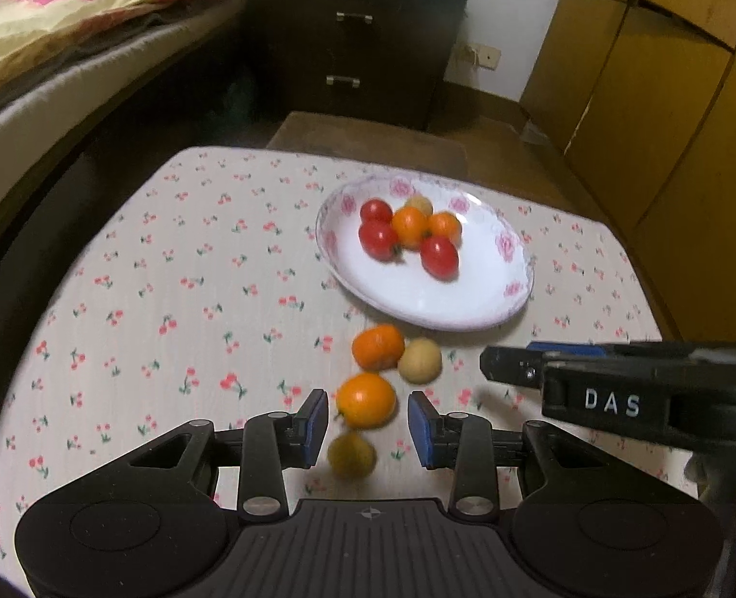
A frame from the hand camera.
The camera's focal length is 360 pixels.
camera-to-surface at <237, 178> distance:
35.8cm.
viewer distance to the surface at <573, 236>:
39.5cm.
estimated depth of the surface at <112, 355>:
20.7cm.
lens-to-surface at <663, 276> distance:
62.8cm.
